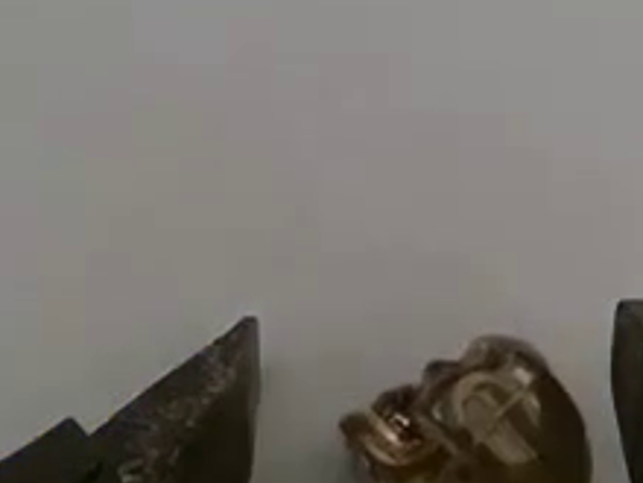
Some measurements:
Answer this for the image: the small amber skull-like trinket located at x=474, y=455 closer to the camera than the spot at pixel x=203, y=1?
Yes.
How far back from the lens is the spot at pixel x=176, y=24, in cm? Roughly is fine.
Roughly 13 cm.
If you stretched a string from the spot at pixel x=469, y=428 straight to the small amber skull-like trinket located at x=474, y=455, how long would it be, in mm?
Roughly 3 mm.
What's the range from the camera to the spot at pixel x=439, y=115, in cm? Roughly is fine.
Roughly 13 cm.
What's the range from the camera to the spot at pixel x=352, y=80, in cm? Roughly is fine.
Roughly 13 cm.
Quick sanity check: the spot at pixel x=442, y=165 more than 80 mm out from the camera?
Yes.
